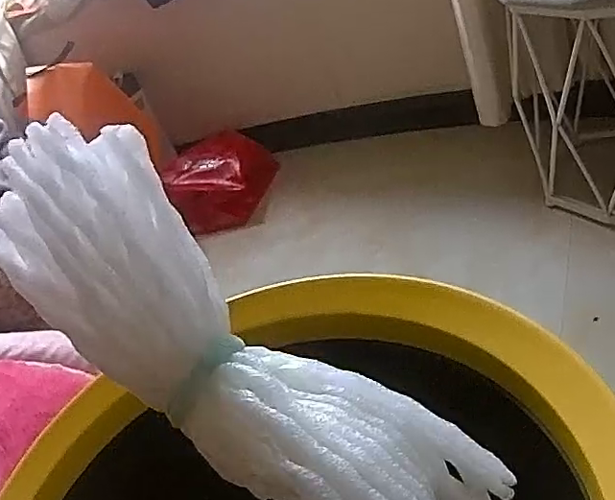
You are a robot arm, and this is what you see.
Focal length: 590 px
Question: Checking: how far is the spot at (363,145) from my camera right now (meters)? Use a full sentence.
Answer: In this image, the depth of the spot at (363,145) is roughly 1.535m.

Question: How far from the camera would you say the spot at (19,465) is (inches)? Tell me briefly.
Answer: The spot at (19,465) lies at roughly 9.4in from the camera.

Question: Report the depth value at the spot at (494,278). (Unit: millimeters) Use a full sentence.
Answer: In this image, the depth of the spot at (494,278) is roughly 975mm.

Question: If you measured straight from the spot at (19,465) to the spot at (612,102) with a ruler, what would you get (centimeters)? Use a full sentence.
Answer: In the real scene, the spot at (19,465) and the spot at (612,102) are separated by 131.7cm, point to point.

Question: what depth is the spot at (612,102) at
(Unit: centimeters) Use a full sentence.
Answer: The camera sees the spot at (612,102) at a depth of 117.8cm.

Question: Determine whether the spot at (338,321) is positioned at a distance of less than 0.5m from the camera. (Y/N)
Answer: Y

